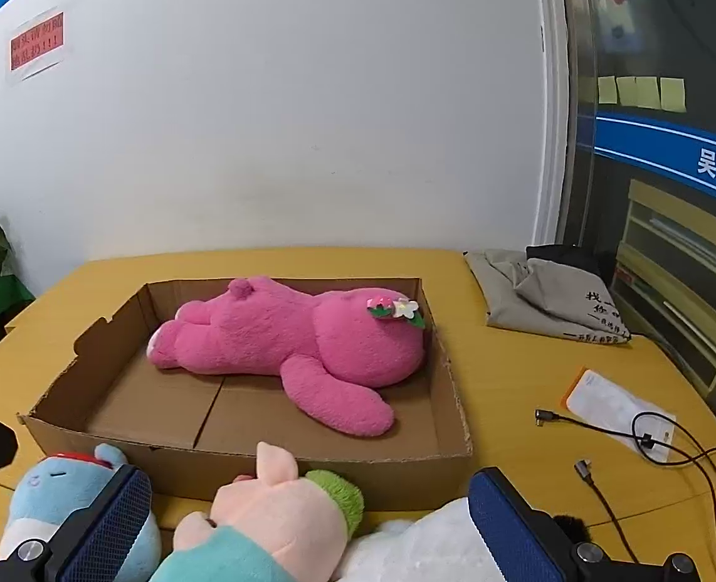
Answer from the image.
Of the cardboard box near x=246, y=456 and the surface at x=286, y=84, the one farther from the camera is the surface at x=286, y=84.
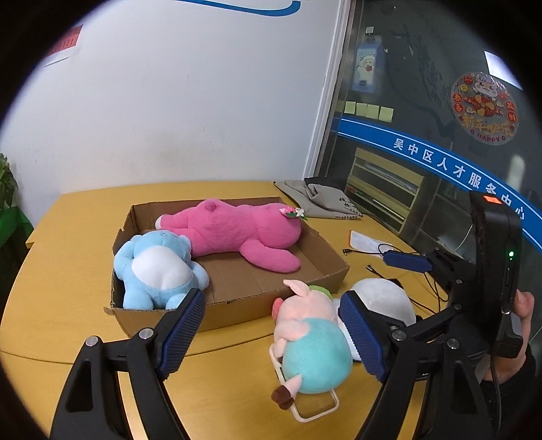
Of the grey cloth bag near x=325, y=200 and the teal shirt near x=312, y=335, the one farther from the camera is the grey cloth bag.
